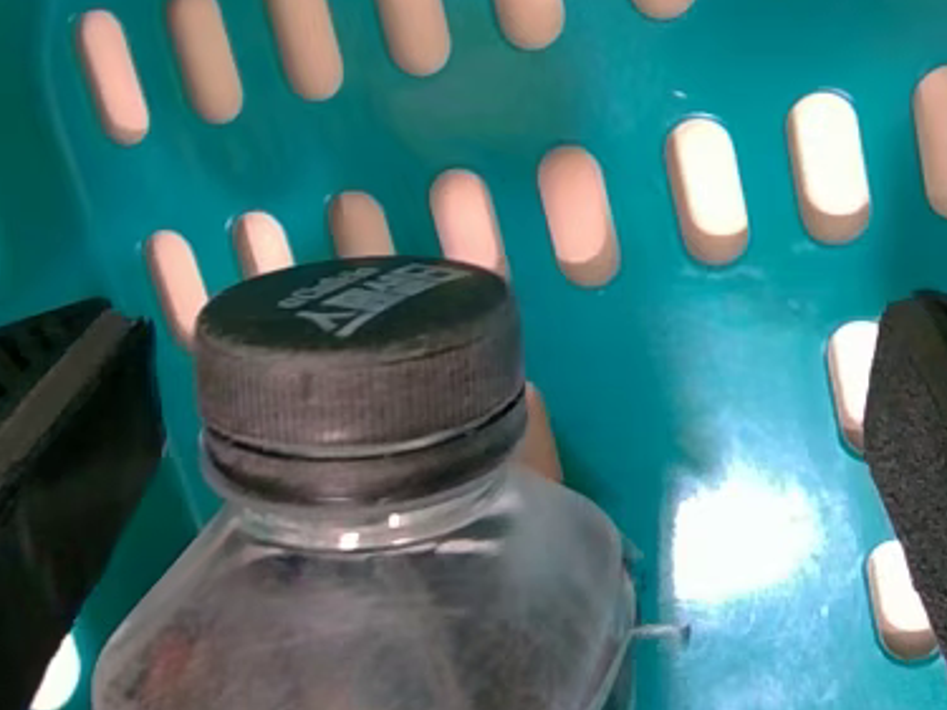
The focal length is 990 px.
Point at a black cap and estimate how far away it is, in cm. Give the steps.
Location: (359, 380)
Edges: (198, 393), (520, 368)
Apparent size = sqrt((520 - 198)^2 + (393 - 368)^2) = 323 px
Actual size: about 3.7 cm
Depth = focal length * actual size / apparent size = 990 * 3.7 / 323 = 11.3 cm
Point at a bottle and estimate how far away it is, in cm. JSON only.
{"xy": [375, 670], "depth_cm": 10.7}
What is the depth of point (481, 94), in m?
0.152
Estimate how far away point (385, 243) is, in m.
0.161
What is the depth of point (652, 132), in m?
0.149
